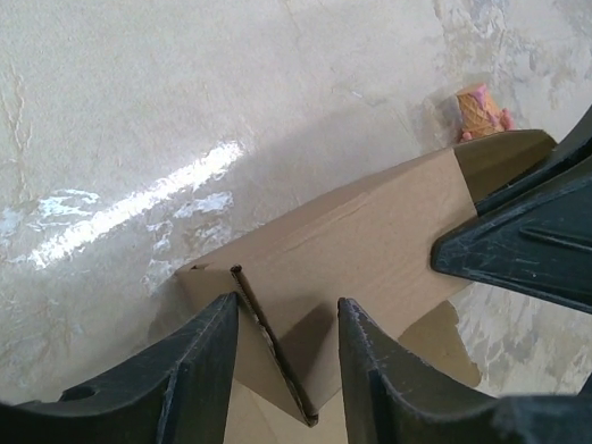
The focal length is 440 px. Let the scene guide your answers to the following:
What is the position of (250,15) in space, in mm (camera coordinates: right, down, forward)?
(-27, -125, 271)

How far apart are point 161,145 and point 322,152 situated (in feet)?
0.325

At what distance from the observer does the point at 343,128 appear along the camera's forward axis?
0.962 feet

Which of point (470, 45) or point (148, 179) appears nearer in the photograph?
point (148, 179)

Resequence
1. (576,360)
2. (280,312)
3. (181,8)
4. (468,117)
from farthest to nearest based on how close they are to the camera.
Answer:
(576,360) > (468,117) > (181,8) > (280,312)

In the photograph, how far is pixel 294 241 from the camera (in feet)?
0.487

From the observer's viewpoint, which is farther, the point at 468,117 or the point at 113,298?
the point at 468,117

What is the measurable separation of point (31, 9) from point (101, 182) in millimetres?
87

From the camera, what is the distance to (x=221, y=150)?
0.250 meters

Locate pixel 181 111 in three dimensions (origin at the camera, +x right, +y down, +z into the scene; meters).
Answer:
(-0.062, -0.059, 0.242)

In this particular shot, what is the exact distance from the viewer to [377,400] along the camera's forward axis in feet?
0.234

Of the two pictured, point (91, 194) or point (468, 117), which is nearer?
point (91, 194)

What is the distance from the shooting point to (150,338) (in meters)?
0.219

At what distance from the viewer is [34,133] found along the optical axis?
0.207 meters

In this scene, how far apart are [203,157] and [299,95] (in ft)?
0.252

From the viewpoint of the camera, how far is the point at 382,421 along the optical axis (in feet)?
0.203

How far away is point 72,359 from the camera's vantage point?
0.202m

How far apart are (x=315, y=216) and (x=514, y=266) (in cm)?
8.3

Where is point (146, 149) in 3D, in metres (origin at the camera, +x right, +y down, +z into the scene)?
(-0.077, -0.037, 0.231)

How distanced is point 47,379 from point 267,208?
0.449 ft

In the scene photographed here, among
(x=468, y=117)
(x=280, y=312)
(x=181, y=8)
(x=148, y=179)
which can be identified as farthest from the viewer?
(x=468, y=117)

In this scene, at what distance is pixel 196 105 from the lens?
247mm

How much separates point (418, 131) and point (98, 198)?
223 millimetres
